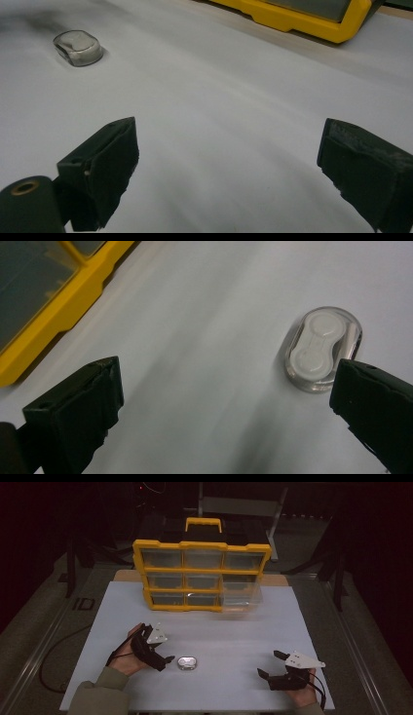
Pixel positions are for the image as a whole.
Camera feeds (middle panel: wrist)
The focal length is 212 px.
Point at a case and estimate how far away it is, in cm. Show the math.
Position in the image: (322, 348)
Edges: (293, 383), (347, 311)
Size in the image = √((347 − 293)² + (383 − 311)²) = 90 px
Real size ≈ 6.6 cm
Distance from the camera = focal length × real size ÷ size in the image = 212 × 6.6 ÷ 90 = 15.5 cm
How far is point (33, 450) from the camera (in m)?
0.056
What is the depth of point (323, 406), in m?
0.147
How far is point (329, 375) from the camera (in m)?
0.137
